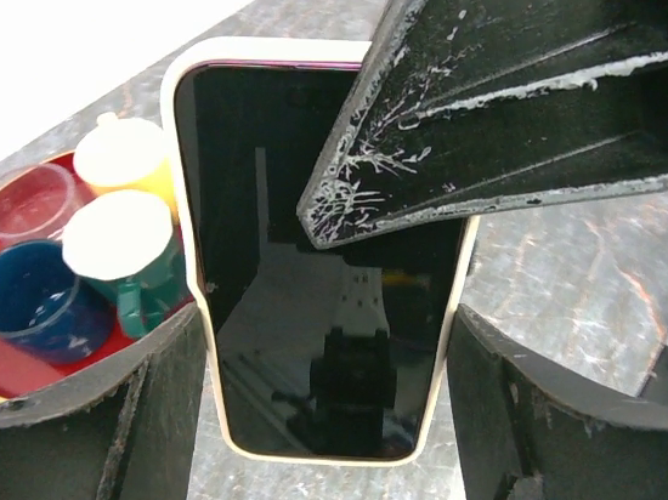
far object the spot at pixel (655, 410) vs the spot at pixel (499, 489) ... The spot at pixel (499, 489)
line length the spot at pixel (364, 390) to the spot at pixel (499, 489) ... 5.8 centimeters
measured depth of the spot at pixel (111, 408) ... 8.0 centimeters
the spot at pixel (364, 390) or the spot at pixel (254, 265) in front ... The spot at pixel (254, 265)
range to the spot at pixel (215, 58) ... 10.0 centimeters
est. distance the spot at pixel (456, 106) to the spot at pixel (655, 410) ... 6.1 centimeters
direct distance the spot at pixel (254, 265)–the spot at pixel (215, 58) ... 5.2 centimeters
the spot at pixel (456, 106) camera distance ... 9.1 centimeters
